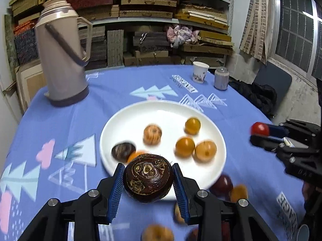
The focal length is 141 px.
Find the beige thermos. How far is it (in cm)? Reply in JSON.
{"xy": [62, 53], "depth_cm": 30.7}
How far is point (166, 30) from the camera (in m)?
1.210
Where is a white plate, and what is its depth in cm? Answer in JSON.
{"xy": [164, 110], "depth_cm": 36.6}
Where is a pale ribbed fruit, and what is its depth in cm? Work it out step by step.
Pixel: (152, 134)
Endpoints: (151, 145), (153, 124)
Size in pixels = √((153 − 151)² + (145 − 124)²) = 21 px
True size ≈ 4.3 cm
Distance = focal length × true size / size in pixels = 141 × 4.3 / 21 = 28.9 cm
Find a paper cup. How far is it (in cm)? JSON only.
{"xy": [200, 71], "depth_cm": 53.1}
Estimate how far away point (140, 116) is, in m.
0.351
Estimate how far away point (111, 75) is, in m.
0.584
